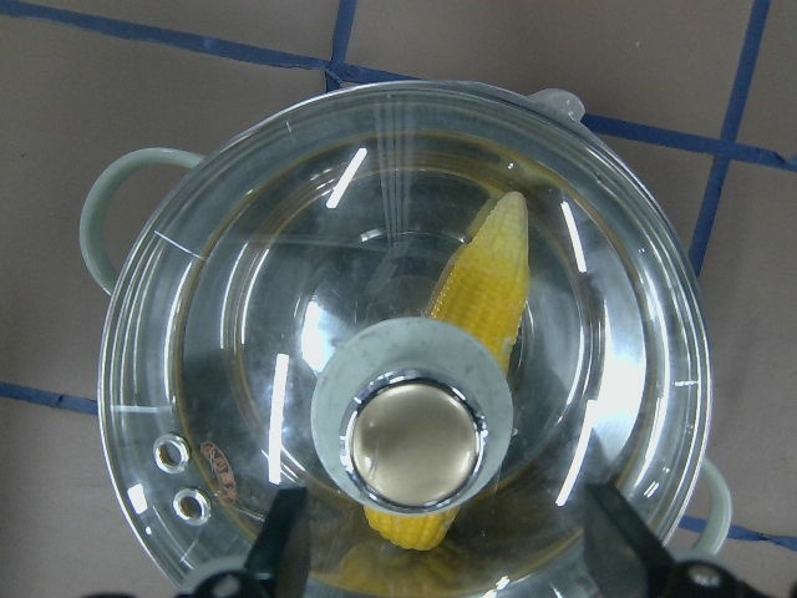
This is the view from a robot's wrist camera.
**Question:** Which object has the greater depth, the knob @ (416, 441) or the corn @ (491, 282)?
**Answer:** The corn.

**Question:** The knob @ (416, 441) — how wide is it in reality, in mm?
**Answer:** About 38mm.

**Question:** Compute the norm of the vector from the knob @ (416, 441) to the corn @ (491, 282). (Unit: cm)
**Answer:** About 11.7cm.

